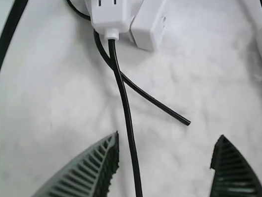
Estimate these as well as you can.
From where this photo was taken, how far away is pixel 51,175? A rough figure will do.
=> 17 centimeters
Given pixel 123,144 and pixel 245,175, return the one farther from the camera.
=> Pixel 123,144
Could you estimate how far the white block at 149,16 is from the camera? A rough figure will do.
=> 17 centimeters
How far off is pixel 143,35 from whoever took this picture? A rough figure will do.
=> 17 centimeters
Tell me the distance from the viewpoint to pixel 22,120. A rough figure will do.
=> 18 centimeters
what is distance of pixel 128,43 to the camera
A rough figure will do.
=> 19 centimeters
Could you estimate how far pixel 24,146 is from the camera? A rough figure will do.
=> 17 centimeters
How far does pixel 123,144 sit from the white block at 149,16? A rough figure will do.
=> 10 centimeters
